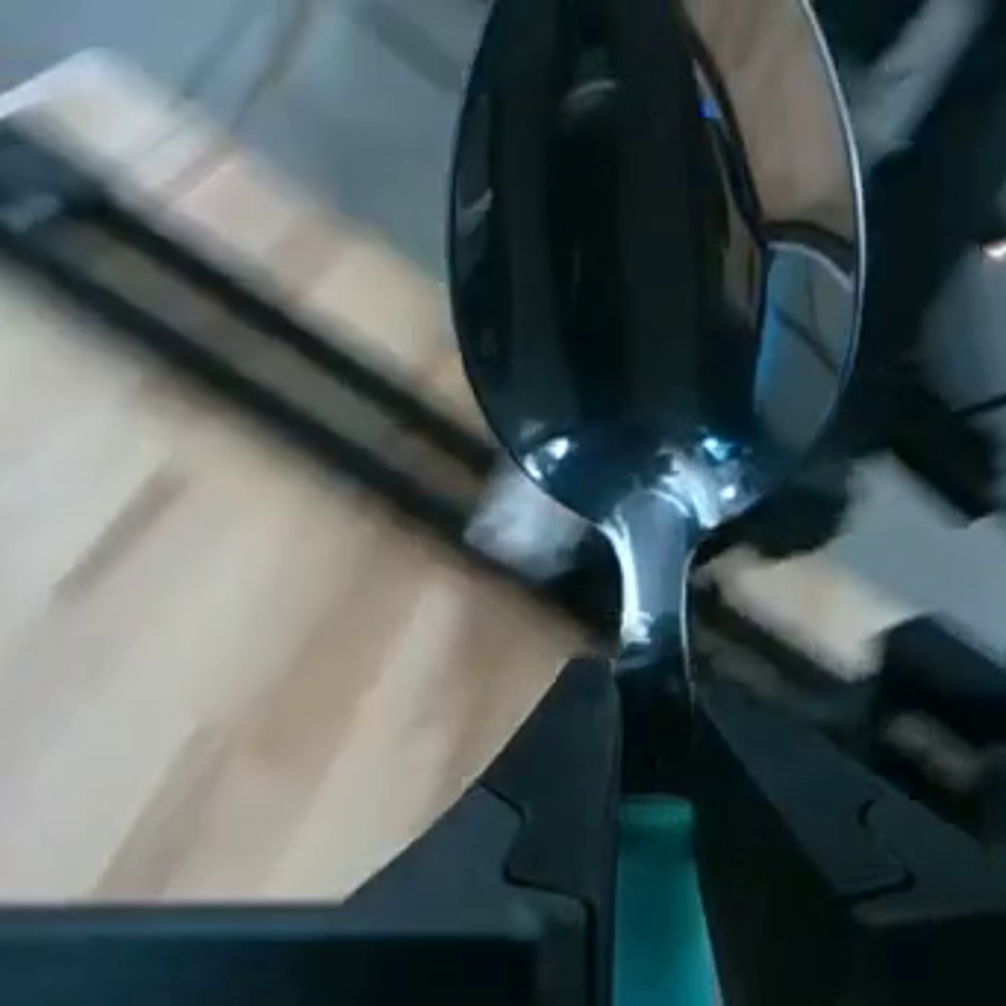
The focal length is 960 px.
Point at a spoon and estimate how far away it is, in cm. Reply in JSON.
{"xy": [657, 201], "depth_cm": 9.7}
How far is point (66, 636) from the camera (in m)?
0.365
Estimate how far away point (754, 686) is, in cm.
52.4
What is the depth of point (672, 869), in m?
0.094
